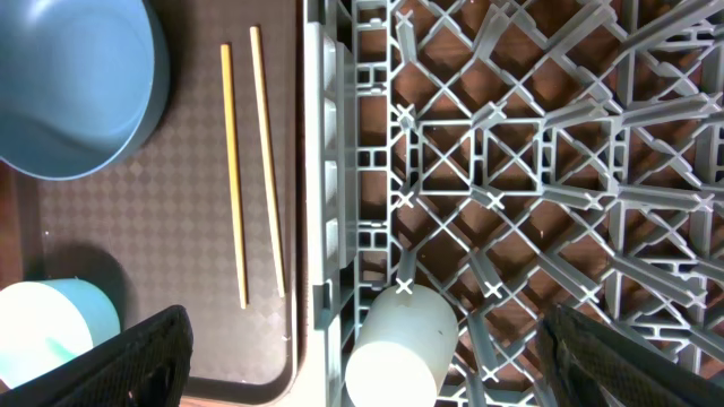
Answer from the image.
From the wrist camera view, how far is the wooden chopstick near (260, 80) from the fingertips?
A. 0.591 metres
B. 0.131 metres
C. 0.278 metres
C
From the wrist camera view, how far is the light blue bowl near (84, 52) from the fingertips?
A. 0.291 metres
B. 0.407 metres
B
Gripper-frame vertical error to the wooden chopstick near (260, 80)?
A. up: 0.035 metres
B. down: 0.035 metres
A
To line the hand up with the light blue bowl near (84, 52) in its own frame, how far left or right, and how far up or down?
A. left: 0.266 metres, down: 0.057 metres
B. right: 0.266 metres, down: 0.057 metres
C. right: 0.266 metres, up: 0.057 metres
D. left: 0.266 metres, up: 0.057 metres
D
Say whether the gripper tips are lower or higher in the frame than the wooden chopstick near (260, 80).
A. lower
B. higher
A
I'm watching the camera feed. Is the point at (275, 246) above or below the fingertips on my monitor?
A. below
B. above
B
